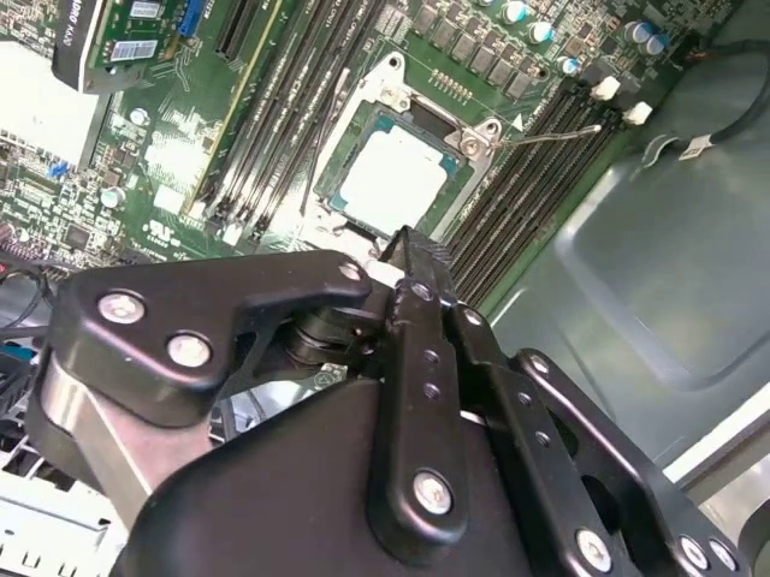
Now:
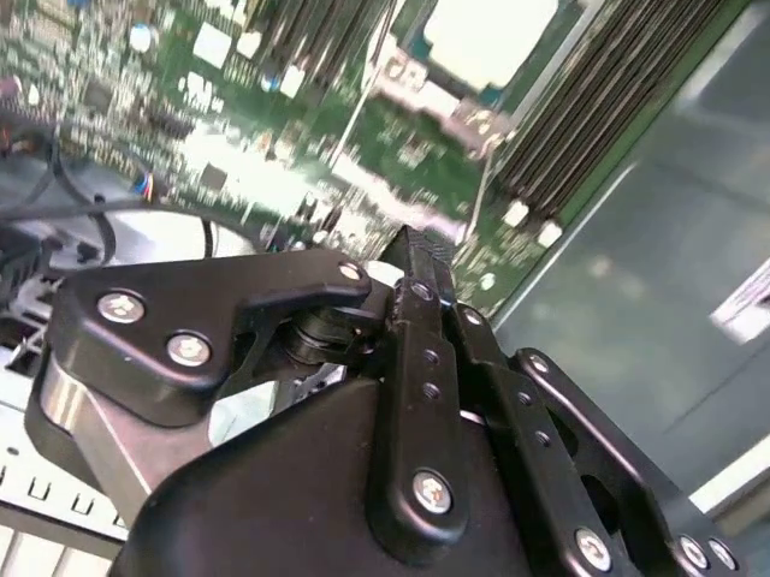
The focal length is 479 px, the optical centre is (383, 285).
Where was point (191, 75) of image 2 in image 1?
[153, 222]
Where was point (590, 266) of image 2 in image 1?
hidden
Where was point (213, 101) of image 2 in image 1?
[172, 240]
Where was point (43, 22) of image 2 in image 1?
[31, 184]
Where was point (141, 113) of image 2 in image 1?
[112, 249]
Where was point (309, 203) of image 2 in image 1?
hidden
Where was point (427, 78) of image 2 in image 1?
[345, 226]
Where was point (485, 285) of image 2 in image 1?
hidden
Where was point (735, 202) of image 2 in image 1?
[571, 355]
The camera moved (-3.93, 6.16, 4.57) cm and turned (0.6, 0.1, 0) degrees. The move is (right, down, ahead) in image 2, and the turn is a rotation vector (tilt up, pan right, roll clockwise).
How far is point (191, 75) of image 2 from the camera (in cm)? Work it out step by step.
Match in image 1: (153, 222)
Lens distortion: small
With the camera's turn undone = (153, 222) rotated by (-0.6, -0.1, 0) degrees = (152, 227)
Disparity in y = 227 − 75 = 152 px
Pixels from centre = 227 − 285 = -58 px
Depth = (focal length × move down − pixels from centre × move ahead) ÷ disparity = (479 × 6.16 − (-58) × 4.57) ÷ 152 = (2950.64 − (-265.06)) ÷ 152 = 3215.7 ÷ 152 = 21.2 cm
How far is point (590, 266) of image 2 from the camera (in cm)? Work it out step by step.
Match in image 1: hidden, so can't triangulate
Depth by eye ≈ 21.8 cm
